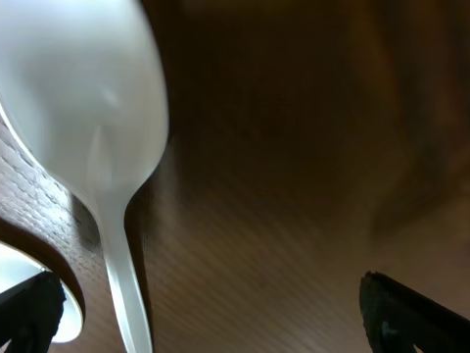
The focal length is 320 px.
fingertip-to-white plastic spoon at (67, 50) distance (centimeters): 7.3
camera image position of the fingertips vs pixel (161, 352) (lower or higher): higher
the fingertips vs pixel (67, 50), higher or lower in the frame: lower
